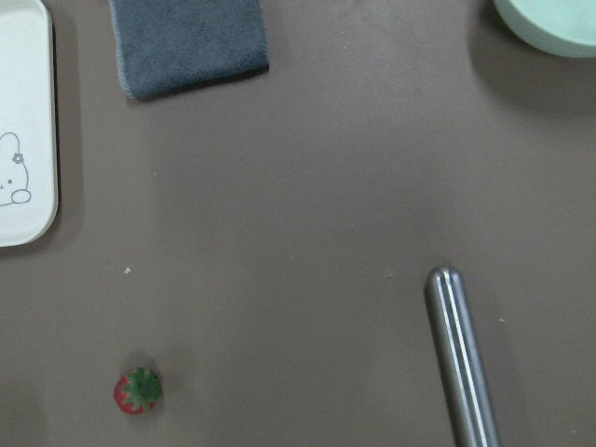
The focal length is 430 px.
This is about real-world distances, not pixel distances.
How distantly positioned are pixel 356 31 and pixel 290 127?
0.301 feet

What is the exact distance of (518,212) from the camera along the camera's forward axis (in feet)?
1.01

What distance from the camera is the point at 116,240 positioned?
0.35 meters

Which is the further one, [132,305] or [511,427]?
[132,305]

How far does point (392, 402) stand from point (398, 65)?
250 mm

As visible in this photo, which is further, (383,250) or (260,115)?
(260,115)

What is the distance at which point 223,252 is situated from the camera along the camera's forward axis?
0.33 metres

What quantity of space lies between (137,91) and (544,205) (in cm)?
32.1

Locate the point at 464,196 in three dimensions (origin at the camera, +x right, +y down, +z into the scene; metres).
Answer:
(0.121, -0.019, 0.315)

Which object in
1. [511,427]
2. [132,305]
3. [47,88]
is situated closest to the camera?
[511,427]

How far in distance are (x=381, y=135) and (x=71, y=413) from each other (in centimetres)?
32.4

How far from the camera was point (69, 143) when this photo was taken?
0.36 metres

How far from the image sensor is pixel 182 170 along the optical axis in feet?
1.13

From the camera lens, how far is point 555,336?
0.30 meters

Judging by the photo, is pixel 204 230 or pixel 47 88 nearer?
pixel 204 230

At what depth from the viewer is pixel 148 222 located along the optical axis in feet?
1.13

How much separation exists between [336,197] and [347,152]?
1.43 inches

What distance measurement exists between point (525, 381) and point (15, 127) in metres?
0.45

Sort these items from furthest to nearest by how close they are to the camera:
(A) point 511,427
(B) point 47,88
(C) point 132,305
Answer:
(B) point 47,88
(C) point 132,305
(A) point 511,427

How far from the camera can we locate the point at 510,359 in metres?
0.30

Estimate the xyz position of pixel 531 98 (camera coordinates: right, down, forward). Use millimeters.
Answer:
(171, -91, 316)

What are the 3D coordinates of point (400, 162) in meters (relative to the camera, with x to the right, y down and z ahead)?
(0.076, -0.045, 0.323)

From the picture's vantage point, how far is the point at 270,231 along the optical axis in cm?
33.1
